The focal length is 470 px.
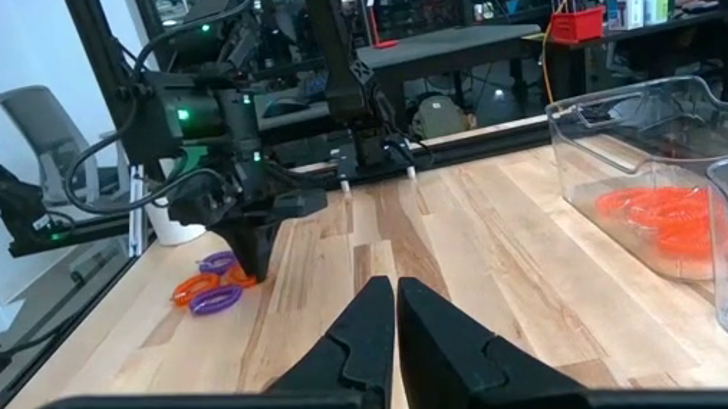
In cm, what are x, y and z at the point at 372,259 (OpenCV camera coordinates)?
(0.9, 5.9, 51.0)

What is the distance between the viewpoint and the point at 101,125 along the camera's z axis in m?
3.184

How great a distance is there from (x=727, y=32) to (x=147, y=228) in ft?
9.206

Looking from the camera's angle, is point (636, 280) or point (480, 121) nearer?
point (636, 280)

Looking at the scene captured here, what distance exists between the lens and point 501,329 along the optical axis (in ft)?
1.176

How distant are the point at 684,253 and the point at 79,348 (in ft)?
1.876

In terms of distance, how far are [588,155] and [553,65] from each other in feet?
6.671

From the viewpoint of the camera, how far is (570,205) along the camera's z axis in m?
0.531

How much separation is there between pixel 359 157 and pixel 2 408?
0.545 m

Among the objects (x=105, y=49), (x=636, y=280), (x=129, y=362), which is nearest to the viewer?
(x=636, y=280)

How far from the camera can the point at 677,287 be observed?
14.28 inches

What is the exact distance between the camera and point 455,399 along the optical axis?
66 millimetres

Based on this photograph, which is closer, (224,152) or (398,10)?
(224,152)

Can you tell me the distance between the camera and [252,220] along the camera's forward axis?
0.472 m

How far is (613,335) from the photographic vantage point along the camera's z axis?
0.328 meters

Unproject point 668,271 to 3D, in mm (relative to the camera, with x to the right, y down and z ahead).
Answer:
(247, 55, 381)

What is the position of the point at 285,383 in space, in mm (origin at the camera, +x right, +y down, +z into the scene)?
(-10, 23, 60)

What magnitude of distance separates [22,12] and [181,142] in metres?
3.208

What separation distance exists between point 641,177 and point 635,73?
7.949 ft

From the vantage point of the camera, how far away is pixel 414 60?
1.197m

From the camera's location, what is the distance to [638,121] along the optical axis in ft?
1.772

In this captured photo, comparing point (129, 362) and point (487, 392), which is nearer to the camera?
point (487, 392)

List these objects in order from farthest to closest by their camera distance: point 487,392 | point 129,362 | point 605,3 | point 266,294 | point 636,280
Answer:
point 605,3, point 266,294, point 129,362, point 636,280, point 487,392
